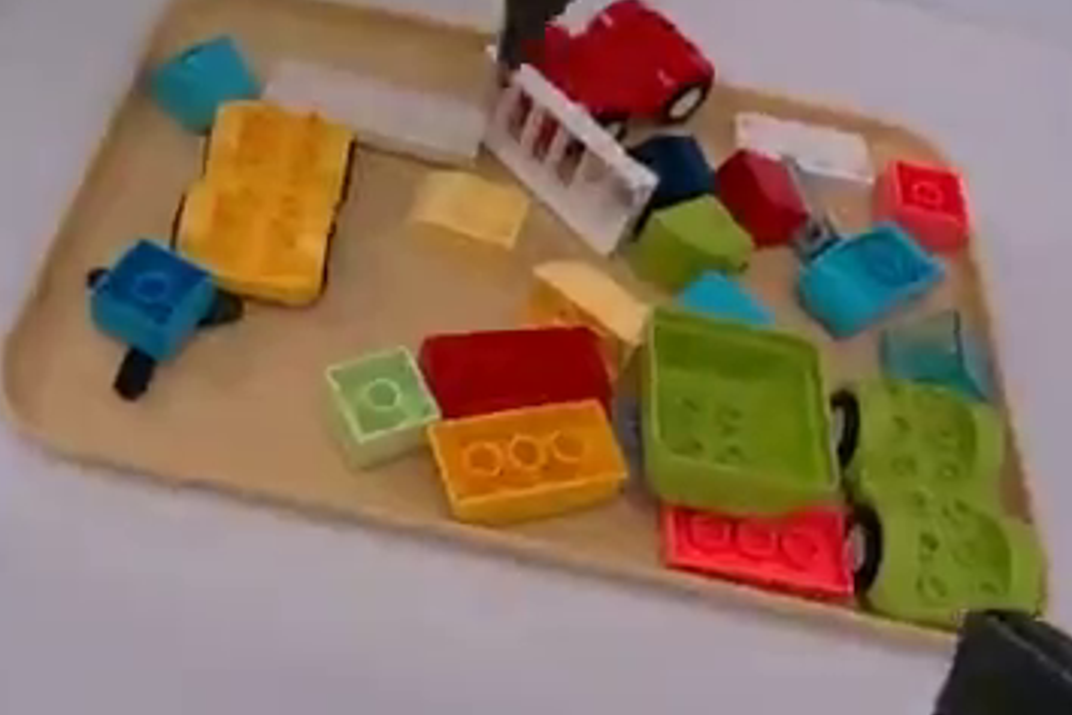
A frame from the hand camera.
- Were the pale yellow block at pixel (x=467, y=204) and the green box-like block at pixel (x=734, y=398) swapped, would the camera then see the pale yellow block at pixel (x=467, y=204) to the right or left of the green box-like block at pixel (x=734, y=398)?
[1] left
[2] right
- [2]
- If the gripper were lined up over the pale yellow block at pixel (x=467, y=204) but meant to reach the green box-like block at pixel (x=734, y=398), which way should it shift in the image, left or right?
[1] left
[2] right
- [2]
